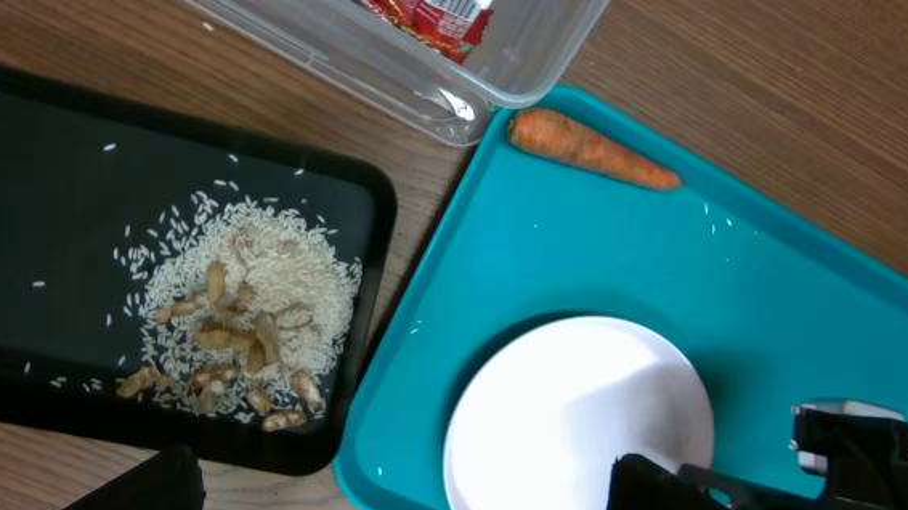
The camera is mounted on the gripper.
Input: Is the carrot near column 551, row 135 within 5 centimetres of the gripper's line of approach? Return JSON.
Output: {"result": false}
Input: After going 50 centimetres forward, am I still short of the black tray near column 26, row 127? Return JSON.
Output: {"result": false}
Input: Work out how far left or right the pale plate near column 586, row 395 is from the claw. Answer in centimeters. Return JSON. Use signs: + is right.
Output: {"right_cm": 11.8}
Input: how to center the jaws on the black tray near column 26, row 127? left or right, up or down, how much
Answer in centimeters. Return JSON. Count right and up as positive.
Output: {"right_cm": -22.1, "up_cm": 2.5}
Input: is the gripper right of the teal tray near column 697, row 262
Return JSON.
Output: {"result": false}
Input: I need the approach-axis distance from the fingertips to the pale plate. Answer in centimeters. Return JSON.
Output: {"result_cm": 20.7}
